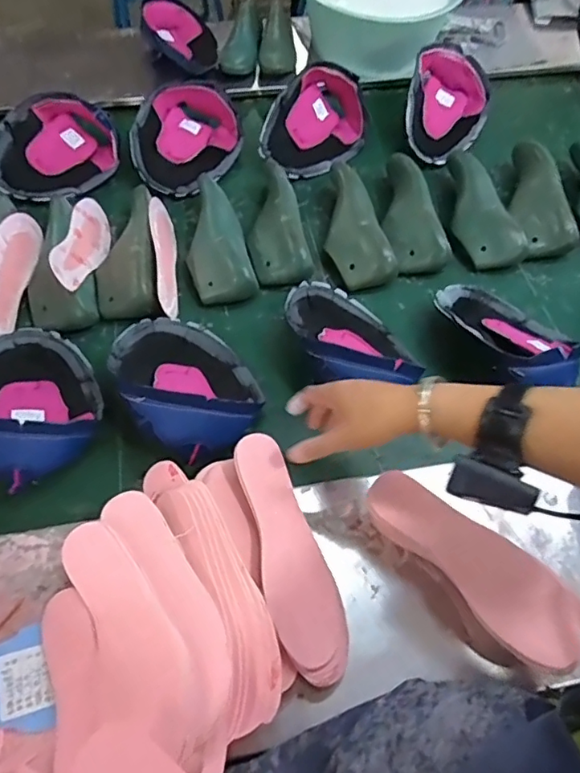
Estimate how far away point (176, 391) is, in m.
0.61
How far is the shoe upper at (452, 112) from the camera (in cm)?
95.1
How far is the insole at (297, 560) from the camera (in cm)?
52.9
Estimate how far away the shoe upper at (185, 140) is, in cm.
89.6
